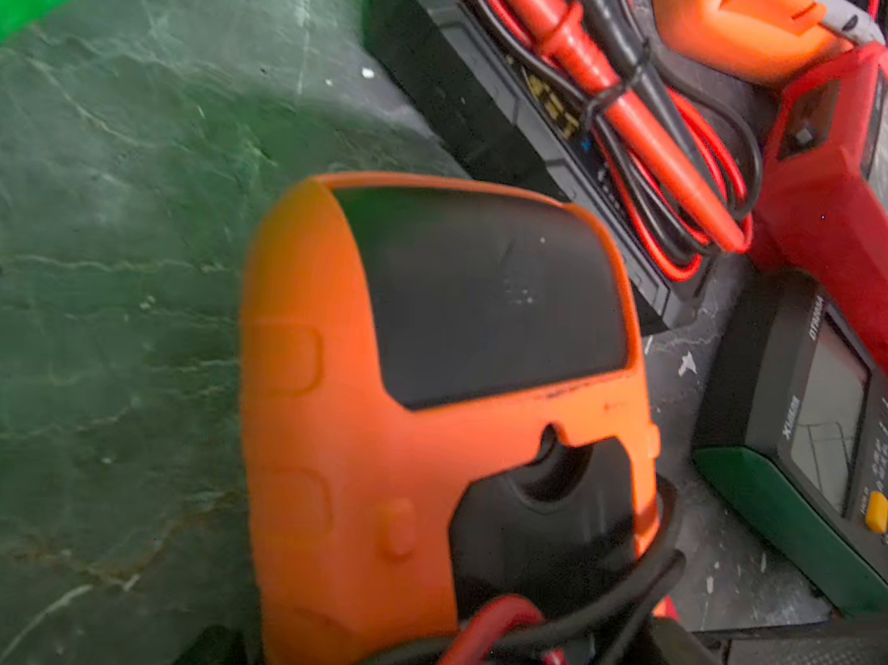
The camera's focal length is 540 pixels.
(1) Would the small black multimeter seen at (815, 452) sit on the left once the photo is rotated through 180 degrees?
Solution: Yes.
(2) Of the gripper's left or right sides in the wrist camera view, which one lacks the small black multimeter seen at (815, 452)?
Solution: Left.
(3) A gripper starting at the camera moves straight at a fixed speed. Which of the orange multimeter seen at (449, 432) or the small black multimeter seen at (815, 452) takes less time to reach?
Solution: The orange multimeter.
